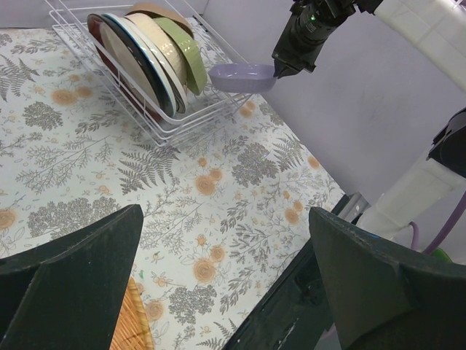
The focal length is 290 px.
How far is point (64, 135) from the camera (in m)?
0.50
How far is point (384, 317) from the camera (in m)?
0.08
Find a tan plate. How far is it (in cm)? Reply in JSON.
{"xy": [172, 14], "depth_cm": 52.0}
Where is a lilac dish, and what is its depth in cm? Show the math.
Position in the image: (238, 78)
Edges: (209, 77), (276, 79)
Size in the image = sqrt((276 - 209)^2 + (79 - 77)^2) = 67 px
True size: about 12.9 cm
Distance = focal length * true size / size in the image = 290 * 12.9 / 67 = 55.8 cm
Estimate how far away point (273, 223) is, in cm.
62.4
